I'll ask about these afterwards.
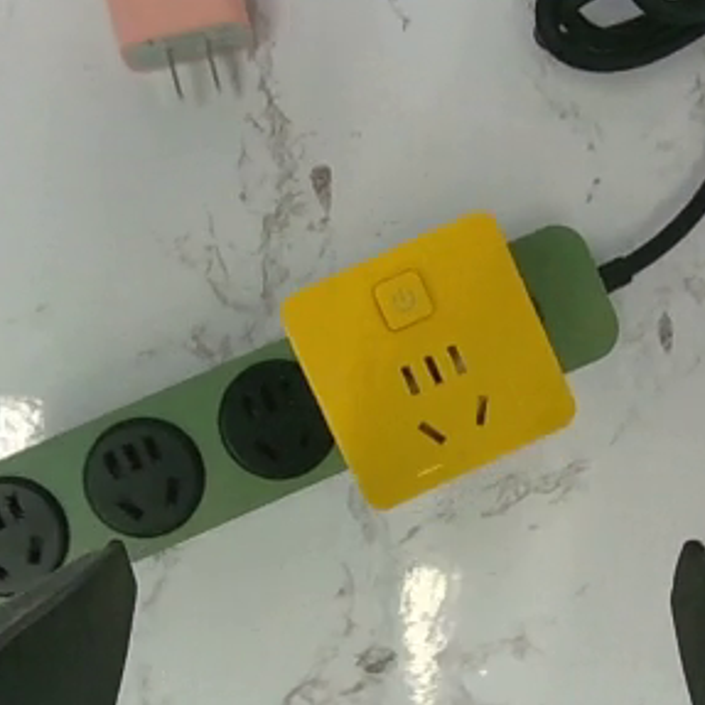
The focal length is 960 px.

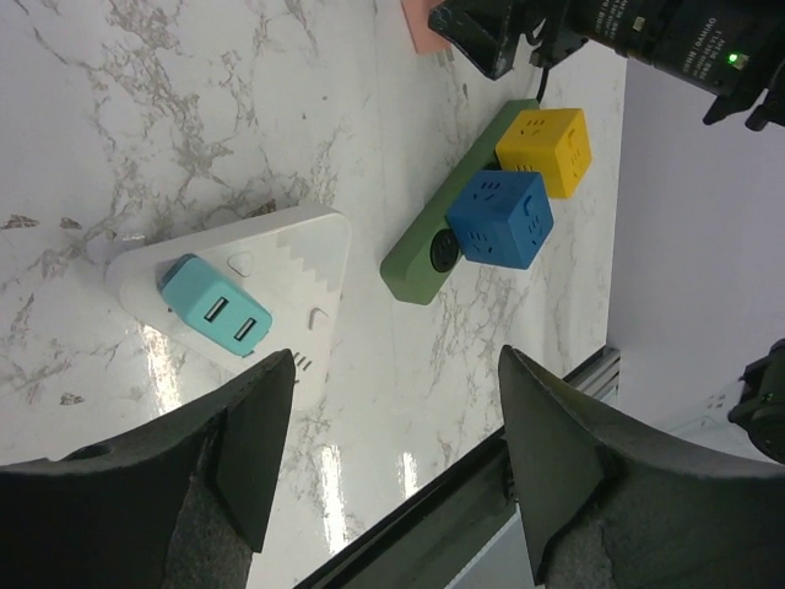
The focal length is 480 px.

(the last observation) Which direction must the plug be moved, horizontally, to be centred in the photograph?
right

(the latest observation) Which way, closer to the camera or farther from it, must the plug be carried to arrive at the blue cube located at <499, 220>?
farther

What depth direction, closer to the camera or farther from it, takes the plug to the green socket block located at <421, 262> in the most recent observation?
farther

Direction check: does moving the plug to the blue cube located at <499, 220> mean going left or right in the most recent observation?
right

